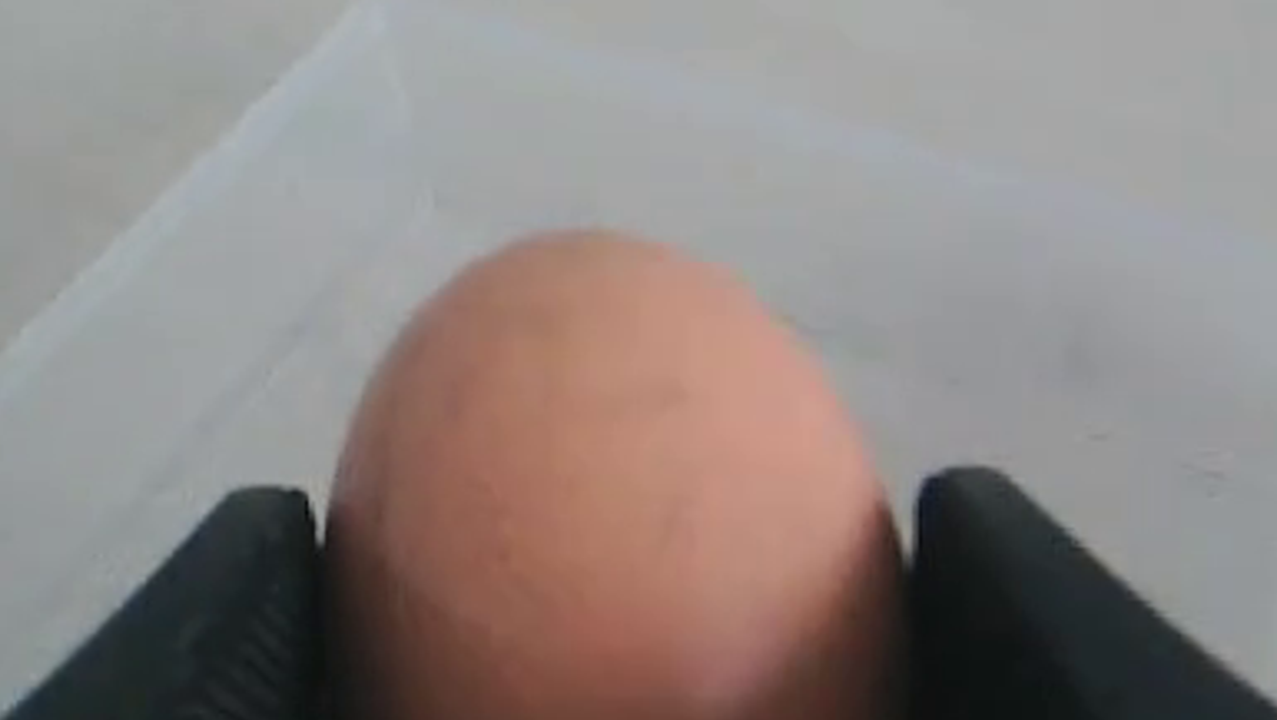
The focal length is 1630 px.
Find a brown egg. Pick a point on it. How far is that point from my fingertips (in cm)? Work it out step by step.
Where the fingertips would meet: pixel (612, 607), depth ≈ 12.0 cm
Brown egg: pixel (615, 542), depth ≈ 10.1 cm
Forward = object depth - fingertip depth = 10.1 - 12.0 = -1.9 cm
Right of the fingertips ≈ 0.0 cm
Down from the fingertips ≈ -0.9 cm
Distance = √(forward² + right² + down²) = √((-1.9)² + 0.0² + (-0.9)²) = 2.1 cm
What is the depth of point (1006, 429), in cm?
33.6
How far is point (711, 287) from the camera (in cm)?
11.8
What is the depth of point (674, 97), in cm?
33.1
